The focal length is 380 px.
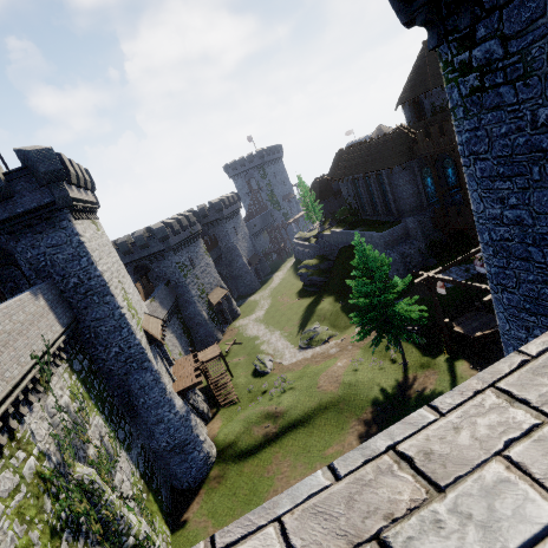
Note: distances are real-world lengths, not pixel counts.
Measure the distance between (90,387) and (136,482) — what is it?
5.98 metres

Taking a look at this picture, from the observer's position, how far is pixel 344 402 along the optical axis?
27618 millimetres

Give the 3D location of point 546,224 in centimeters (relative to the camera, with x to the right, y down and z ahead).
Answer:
(604, -107, 810)

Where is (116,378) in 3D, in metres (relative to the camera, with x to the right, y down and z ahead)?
(-10.18, 6.87, 24.86)

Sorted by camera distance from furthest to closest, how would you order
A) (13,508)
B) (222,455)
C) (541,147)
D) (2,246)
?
(222,455) → (2,246) → (13,508) → (541,147)

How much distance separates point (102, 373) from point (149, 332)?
4.18 metres

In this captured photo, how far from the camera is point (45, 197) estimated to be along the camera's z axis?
72.5 ft

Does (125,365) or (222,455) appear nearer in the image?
(125,365)

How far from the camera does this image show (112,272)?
1072 inches

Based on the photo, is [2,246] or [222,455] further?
[222,455]

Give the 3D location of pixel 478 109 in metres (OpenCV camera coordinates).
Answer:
(4.69, -3.73, 8.59)

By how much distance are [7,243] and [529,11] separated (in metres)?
25.1

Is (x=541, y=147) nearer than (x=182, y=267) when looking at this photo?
Yes

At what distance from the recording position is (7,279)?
2967 centimetres

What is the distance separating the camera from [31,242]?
22.6m

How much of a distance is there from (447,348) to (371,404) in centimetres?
708

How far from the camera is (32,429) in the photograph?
14629 mm

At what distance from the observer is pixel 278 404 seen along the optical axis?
30.0 meters

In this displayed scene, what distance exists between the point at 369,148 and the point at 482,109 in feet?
131

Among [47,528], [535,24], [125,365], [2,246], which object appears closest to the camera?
[535,24]

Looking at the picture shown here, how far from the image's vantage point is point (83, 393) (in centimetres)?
2049

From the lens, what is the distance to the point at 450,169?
4265 cm

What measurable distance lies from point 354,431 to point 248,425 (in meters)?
8.58
